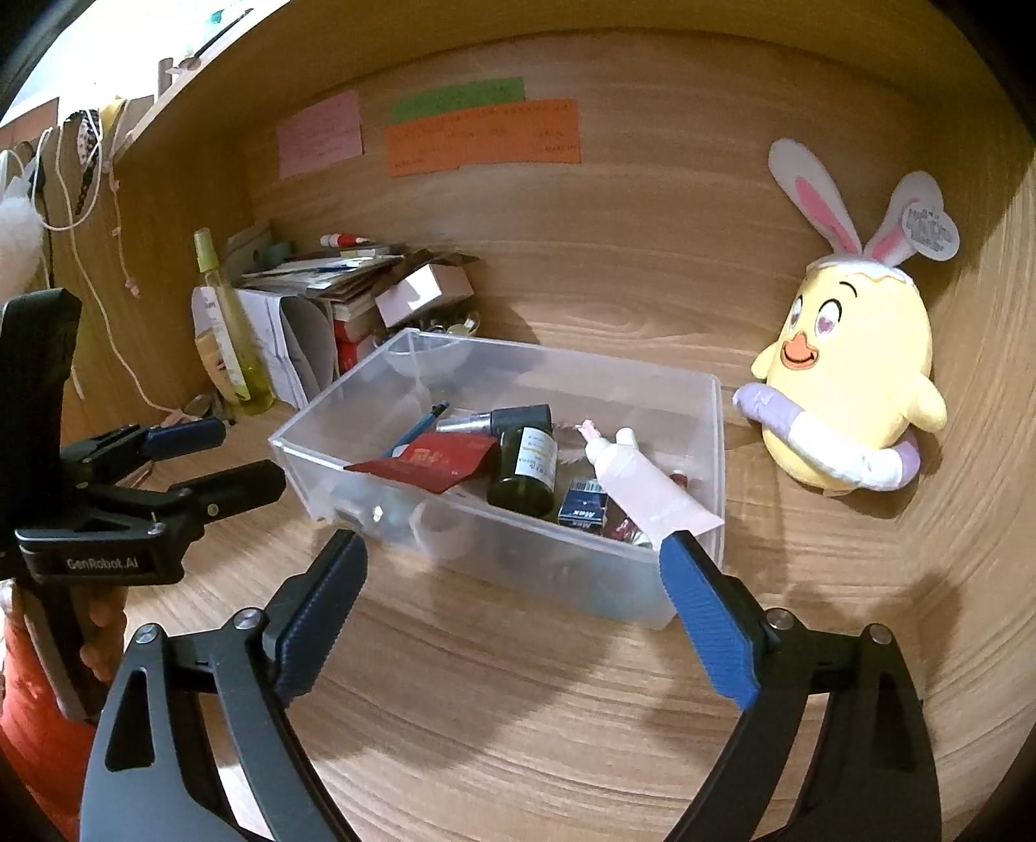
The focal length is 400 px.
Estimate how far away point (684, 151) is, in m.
0.255
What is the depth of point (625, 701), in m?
0.161
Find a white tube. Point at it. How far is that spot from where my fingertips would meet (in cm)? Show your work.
Where the fingertips would meet: pixel (514, 540), depth ~ 12.9 cm
White tube: pixel (647, 486), depth ~ 19.8 cm
Forward = object depth - fingertip depth = 19.8 - 12.9 = 6.9 cm
Right of the fingertips ~ 7.0 cm
Down from the fingertips ~ -0.7 cm
Distance = sqrt(forward**2 + right**2 + down**2) = sqrt(6.9**2 + 7.0**2 + (-0.7)**2) = 9.9 cm
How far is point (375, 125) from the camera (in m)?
0.323
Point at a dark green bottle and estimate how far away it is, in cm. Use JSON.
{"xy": [526, 469], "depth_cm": 23.6}
